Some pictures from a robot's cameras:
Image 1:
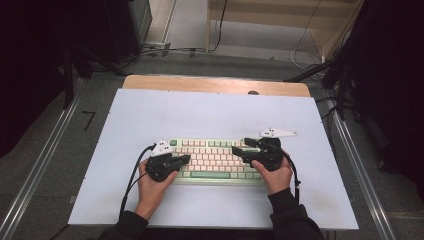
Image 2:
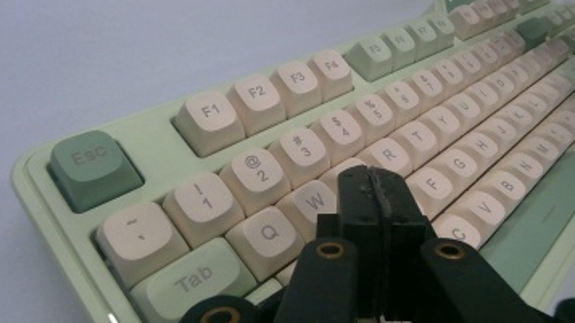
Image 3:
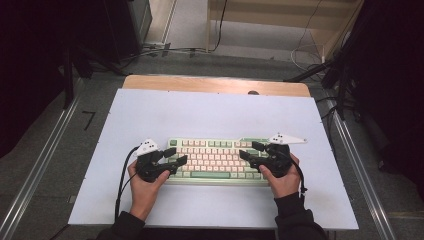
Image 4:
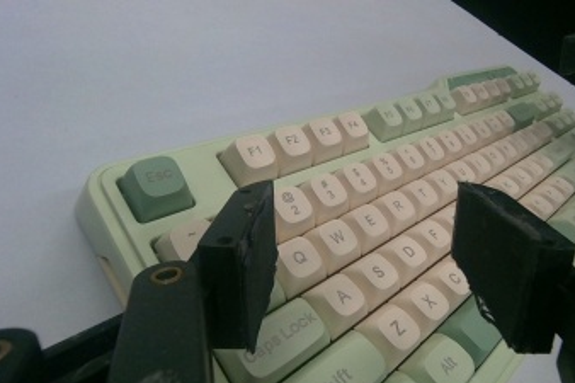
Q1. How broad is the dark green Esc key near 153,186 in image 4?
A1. 2.0 centimetres

